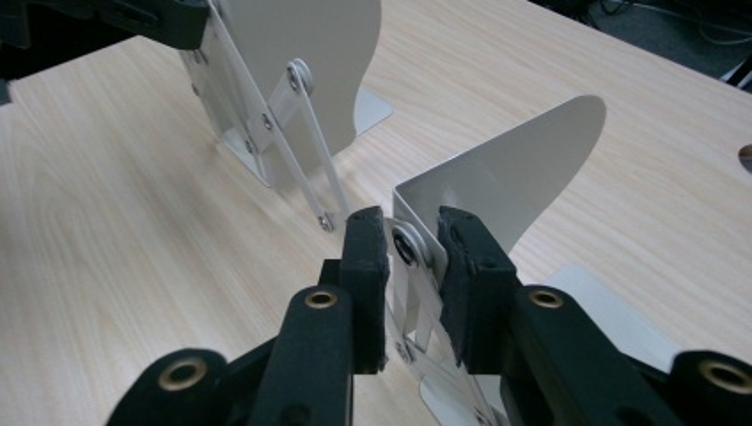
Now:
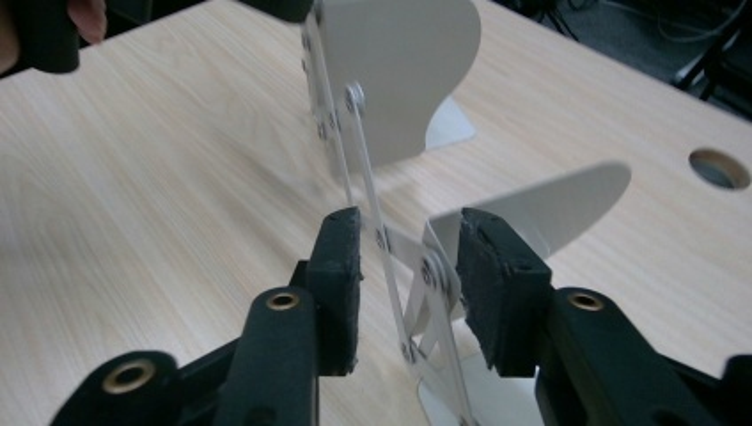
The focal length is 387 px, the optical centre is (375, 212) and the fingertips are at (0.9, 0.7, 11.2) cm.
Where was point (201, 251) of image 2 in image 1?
[204, 243]
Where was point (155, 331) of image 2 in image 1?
[152, 322]
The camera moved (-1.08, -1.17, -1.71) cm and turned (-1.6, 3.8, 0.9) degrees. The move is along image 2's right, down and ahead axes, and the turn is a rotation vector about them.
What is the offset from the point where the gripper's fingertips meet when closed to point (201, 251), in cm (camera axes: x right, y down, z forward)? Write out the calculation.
Match in image 1: (204, 243)
Lens distortion: small
With the camera's turn undone = (204, 243) rotated by (1.6, -3.8, -0.9) degrees = (173, 236)
Disparity in x = 173 - 201 = -28 px
Pixels from centre = 173 - 375 = -202 px
Depth = (focal length · move right - pixels from centre · move ahead) / disparity = (387 · (-1.08) - (-202) · (-1.71)) / (-28) = (-417.96 - 345.42) / (-28) = -763.38 / (-28) = 27.3 cm
Right of the camera = (x - centre x) · depth / focal length = (201 - 375) · 27.3 / 387 = -12.3 cm
Down from the camera = (y - centre y) · depth / focal length = (251 - 212) · 27.3 / 387 = 2.8 cm
From the fingertips = (right, down, depth) - fingertips = (-12.3, 2.8, 27.3) - (0.9, 0.7, 11.2) = (-13.2, 2.1, 16.1) cm
Between the fingers? no
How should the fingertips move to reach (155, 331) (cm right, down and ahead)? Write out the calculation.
Match in image 1: (152, 322)
Lens distortion: small
With the camera's turn undone = (152, 322) rotated by (1.6, -3.8, -0.9) degrees = (120, 319)
Disparity in x = 120 - 155 = -35 px
Pixels from centre = 120 - 375 = -255 px
Depth = (focal length · move right - pixels from centre · move ahead) / disparity = (387 · (-1.08) - (-255) · (-1.71)) / (-35) = (-417.96 - 436.05) / (-35) = -854.01 / (-35) = 24.4 cm
Right of the camera ≈ -14.0 cm
Down from the camera ≈ 7.6 cm
From the fingertips = (right, down, depth) - fingertips = (-14.0, 7.6, 24.4) - (0.9, 0.7, 11.2) = (-14.9, 6.9, 13.2) cm
Between the fingers? no
